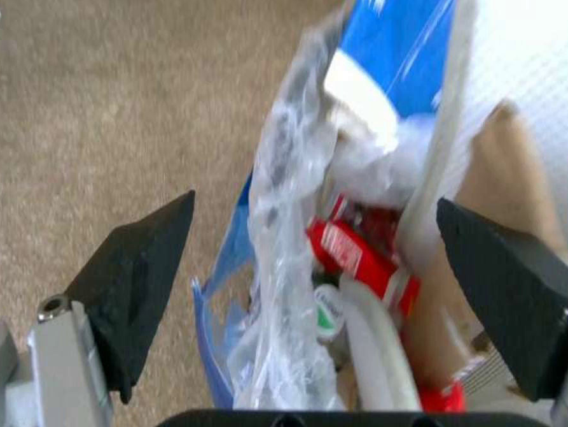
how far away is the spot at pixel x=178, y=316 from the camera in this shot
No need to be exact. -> 42 centimetres
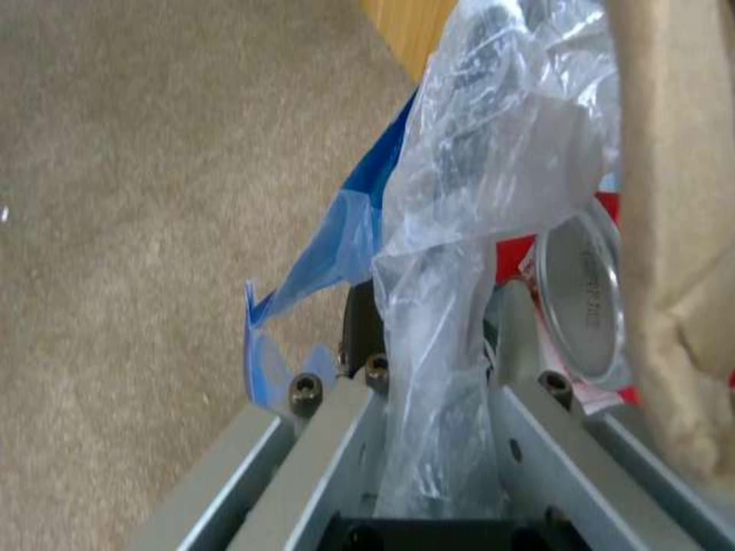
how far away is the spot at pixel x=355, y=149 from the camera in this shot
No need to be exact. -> 53 centimetres
